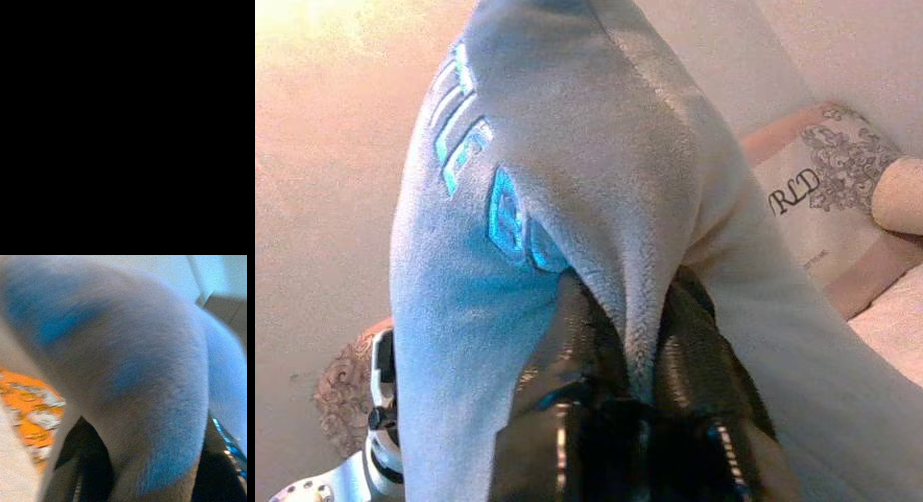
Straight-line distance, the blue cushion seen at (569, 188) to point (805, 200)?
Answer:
1013 mm.
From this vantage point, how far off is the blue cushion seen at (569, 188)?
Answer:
88 mm.
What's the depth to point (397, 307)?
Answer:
133 mm.
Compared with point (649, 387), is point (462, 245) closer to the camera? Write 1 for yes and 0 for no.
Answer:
0
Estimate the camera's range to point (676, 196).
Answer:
88 mm.
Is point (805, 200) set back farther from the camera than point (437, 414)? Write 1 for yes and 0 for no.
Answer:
1
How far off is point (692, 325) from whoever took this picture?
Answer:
67 mm.
